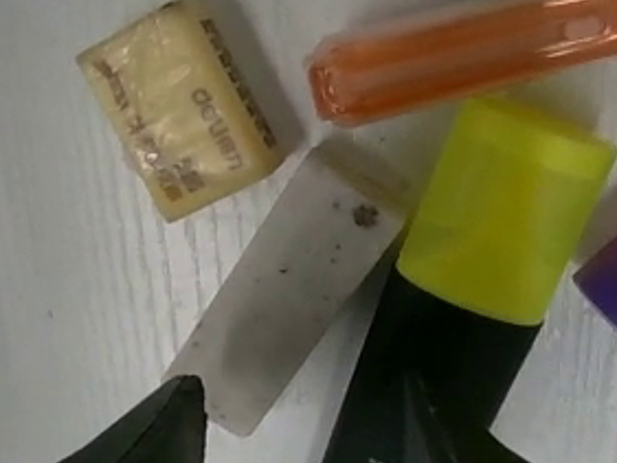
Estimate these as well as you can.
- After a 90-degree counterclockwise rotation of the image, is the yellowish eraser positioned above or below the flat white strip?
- below
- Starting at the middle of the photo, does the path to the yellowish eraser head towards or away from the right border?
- away from
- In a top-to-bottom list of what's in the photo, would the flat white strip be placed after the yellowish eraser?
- yes
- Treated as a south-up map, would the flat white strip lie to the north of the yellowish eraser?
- yes
